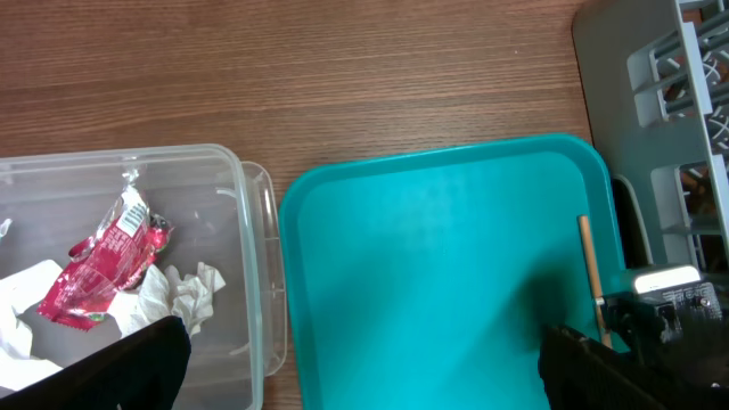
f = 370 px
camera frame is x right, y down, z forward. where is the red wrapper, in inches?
-8.1, 1.7, 11.7

